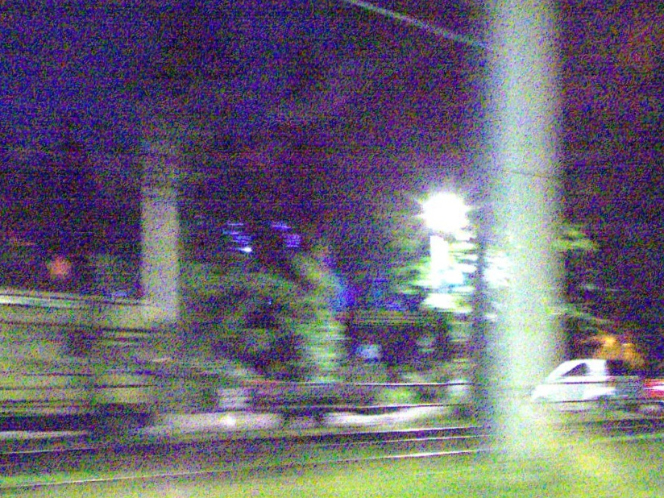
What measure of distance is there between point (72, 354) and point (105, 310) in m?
1.00

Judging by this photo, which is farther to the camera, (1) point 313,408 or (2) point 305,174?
(2) point 305,174

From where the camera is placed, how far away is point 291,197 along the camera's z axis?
26519 mm

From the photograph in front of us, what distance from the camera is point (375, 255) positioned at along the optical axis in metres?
33.9

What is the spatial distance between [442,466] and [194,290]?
1595 cm

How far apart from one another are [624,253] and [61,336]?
28149 mm

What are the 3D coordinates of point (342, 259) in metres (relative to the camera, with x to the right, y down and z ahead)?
(0.46, 0.54, 37.84)

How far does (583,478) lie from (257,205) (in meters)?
22.9

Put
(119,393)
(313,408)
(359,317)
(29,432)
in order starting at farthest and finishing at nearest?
(359,317), (313,408), (119,393), (29,432)

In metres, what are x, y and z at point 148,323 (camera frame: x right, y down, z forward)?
(-3.46, 1.35, 14.81)

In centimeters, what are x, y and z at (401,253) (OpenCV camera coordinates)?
(285, 20, 3301)

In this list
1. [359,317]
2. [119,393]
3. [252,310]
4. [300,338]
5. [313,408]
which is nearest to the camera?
[119,393]

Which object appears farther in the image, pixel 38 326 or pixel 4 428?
pixel 4 428

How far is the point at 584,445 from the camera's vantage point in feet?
22.9

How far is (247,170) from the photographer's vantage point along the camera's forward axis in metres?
29.9

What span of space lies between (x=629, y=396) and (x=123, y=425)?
550 inches

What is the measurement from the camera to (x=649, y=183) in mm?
33545

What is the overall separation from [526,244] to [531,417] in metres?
1.41

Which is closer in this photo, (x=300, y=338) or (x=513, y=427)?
(x=513, y=427)

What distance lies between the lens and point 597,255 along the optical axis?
35.6 m

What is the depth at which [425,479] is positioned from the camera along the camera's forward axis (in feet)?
19.1

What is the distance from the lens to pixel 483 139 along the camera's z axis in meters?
6.98

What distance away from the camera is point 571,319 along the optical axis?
2877 cm
